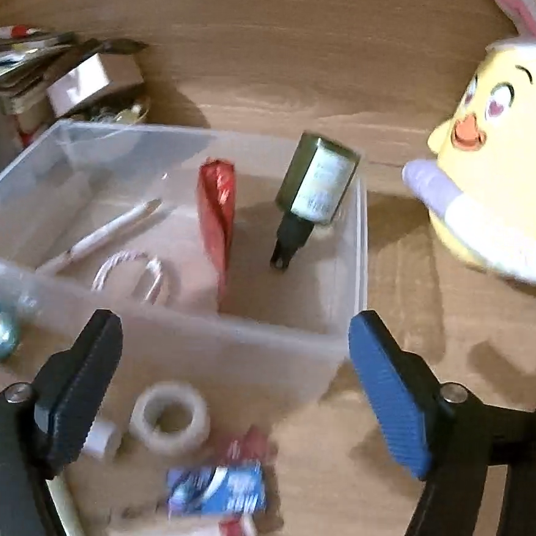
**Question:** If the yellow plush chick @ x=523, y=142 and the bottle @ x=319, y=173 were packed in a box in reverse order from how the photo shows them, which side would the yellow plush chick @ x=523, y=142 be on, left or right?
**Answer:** Left.

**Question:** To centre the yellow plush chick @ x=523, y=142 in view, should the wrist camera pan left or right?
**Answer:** Right.

